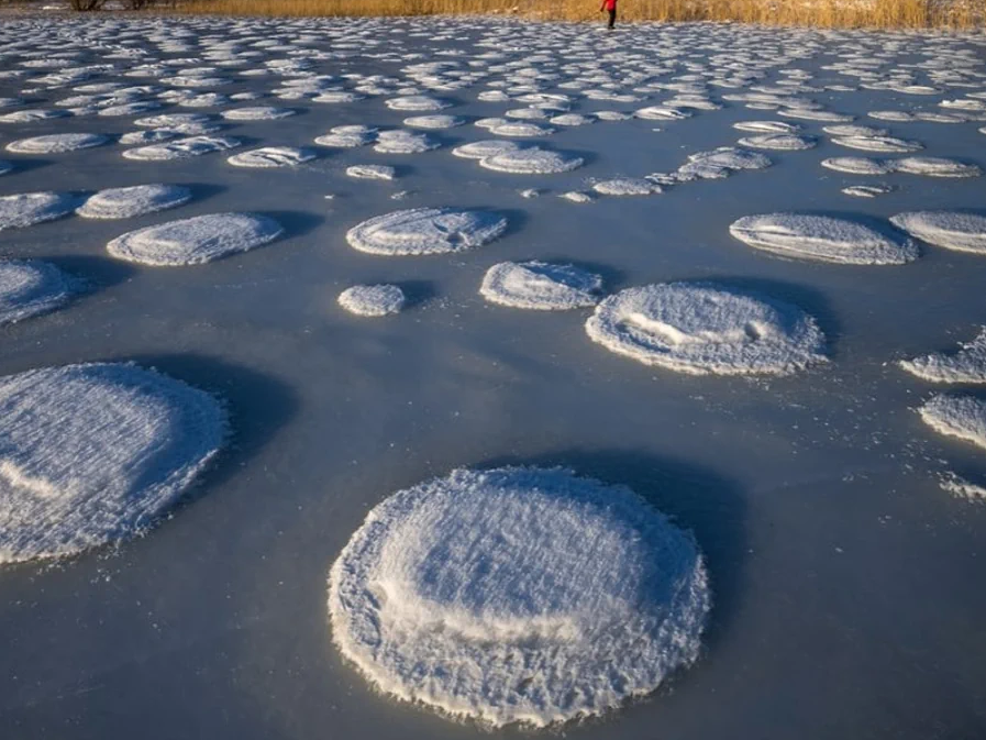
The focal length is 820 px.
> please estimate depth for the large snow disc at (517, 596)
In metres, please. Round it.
The large snow disc at (517, 596) sits about 2.3 m away.
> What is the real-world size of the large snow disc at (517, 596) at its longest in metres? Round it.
It's 1.1 m long.
